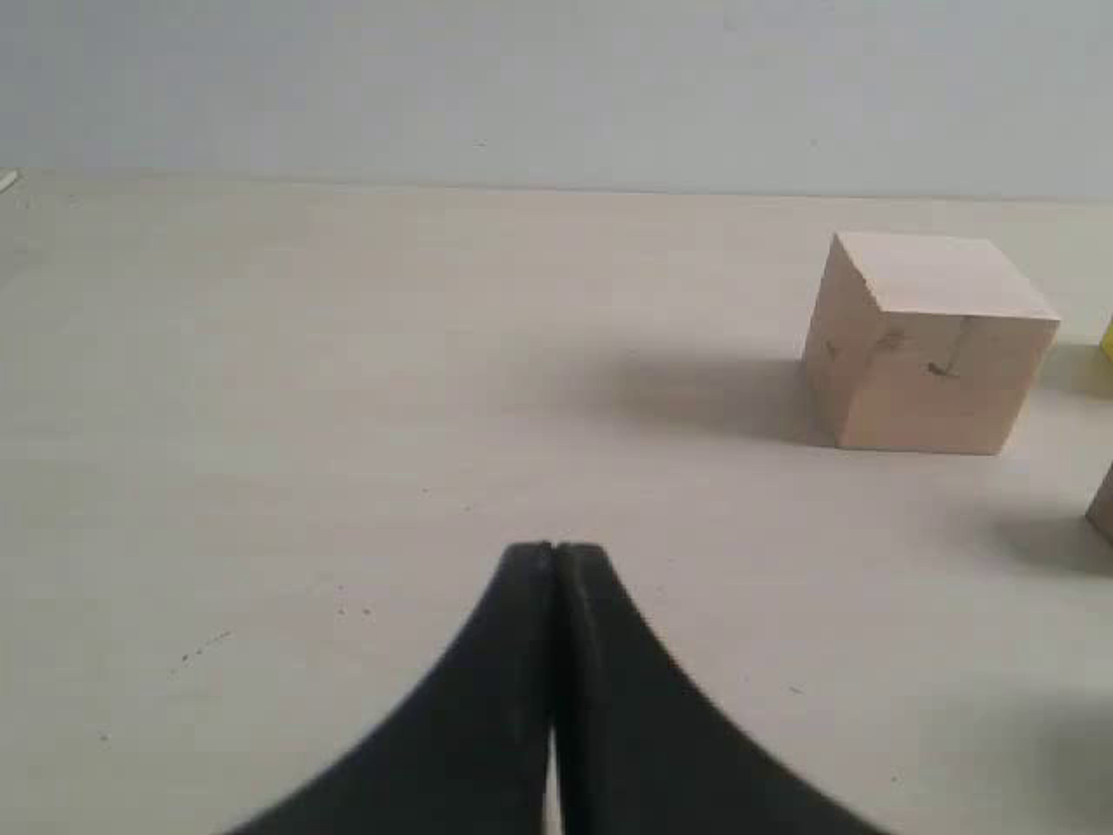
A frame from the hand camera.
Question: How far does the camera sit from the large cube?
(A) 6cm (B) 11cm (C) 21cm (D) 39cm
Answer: D

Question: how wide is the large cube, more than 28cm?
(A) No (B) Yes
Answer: A

